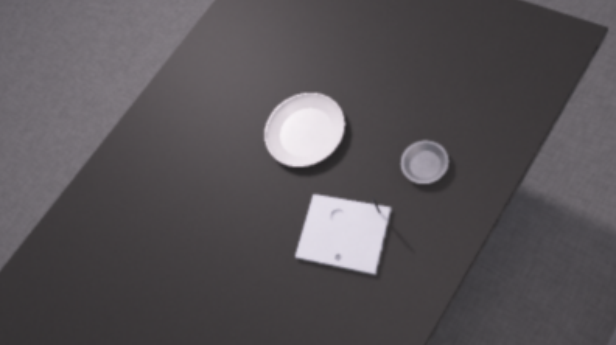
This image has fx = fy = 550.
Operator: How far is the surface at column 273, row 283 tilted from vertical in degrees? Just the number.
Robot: 90
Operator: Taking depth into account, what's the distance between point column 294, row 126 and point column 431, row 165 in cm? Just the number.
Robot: 26.6
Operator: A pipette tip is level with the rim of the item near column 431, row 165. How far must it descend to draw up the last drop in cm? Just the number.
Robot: 1.0
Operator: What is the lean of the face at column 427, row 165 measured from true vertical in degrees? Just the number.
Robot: 90
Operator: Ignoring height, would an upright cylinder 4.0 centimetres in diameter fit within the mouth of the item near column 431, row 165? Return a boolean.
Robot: true
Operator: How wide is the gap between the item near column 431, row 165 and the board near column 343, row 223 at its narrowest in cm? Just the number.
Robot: 5.6
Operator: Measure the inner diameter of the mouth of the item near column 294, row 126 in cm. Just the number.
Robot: 14.5
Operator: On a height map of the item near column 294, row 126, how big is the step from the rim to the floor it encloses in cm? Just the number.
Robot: 1.3
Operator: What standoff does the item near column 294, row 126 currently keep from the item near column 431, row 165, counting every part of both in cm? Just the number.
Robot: 11.5
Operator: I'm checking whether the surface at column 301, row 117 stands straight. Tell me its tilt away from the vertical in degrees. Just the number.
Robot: 88
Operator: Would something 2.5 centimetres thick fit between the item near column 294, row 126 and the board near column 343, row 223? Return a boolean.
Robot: true
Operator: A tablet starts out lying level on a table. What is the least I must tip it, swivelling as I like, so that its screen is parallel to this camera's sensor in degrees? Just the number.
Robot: 29
